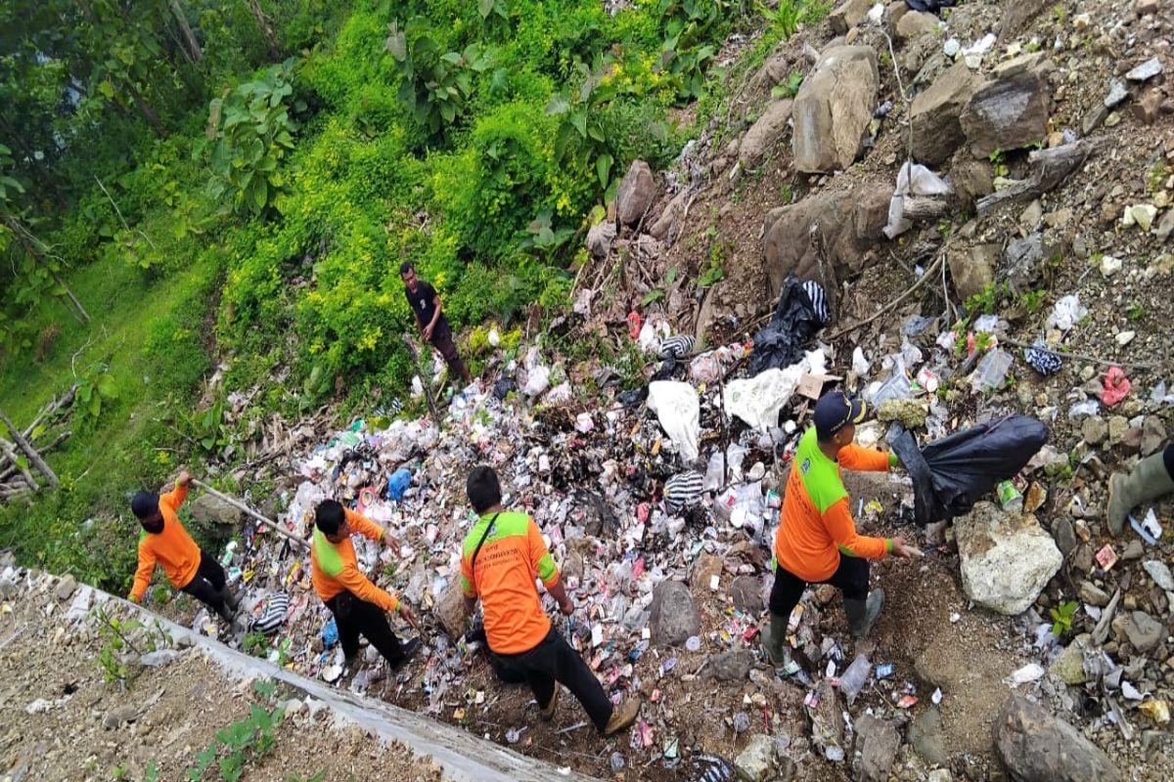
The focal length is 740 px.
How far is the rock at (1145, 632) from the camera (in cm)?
294.7
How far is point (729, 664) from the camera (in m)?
3.830
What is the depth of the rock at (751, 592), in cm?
405.9
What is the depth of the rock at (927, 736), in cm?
320.9
